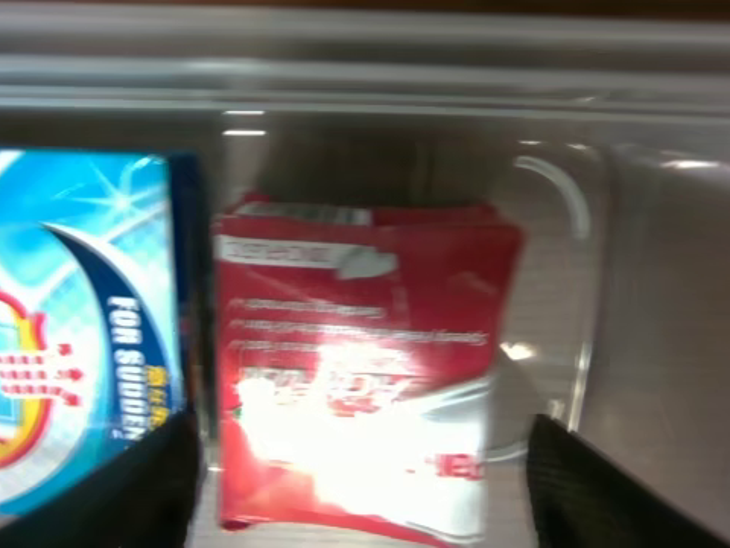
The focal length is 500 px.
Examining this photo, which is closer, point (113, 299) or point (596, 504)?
point (596, 504)

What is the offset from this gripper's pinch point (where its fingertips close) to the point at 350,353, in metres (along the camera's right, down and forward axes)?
(-0.003, -0.016, 0.021)

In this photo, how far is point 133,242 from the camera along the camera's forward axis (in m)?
0.12

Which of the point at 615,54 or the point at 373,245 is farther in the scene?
the point at 615,54

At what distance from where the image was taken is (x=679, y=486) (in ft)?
0.57

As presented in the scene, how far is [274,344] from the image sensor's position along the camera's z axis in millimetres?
115

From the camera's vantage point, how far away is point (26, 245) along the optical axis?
0.12 metres

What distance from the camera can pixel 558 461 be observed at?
0.08m

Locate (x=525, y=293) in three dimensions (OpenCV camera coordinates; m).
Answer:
(0.050, 0.006, 0.153)

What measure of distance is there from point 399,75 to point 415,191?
3.2 centimetres

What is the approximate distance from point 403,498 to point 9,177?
122mm

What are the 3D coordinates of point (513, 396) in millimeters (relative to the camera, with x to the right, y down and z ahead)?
(49, 40, 163)

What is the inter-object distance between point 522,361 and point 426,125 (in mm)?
80

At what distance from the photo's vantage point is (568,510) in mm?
74

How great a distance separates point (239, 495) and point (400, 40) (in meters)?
0.13

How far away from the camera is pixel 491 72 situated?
136mm

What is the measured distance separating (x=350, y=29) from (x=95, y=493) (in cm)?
12.1

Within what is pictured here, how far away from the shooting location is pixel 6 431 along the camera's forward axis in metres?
0.13

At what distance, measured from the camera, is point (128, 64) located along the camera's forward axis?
134 mm

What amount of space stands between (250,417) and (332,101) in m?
0.09

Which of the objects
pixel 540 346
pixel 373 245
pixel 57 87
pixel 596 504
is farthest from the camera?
pixel 540 346

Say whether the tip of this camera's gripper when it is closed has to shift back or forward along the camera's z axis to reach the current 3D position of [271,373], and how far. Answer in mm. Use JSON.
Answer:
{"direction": "forward", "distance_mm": 22}

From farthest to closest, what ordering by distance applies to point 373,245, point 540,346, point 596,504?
point 540,346
point 373,245
point 596,504

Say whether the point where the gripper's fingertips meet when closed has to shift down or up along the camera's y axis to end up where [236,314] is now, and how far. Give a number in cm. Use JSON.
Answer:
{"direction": "up", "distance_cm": 2.5}

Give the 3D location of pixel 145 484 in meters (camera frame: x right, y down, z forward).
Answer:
(-0.033, 0.032, 0.074)

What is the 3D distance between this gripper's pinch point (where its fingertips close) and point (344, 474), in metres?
0.03

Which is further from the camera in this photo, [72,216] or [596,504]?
[72,216]
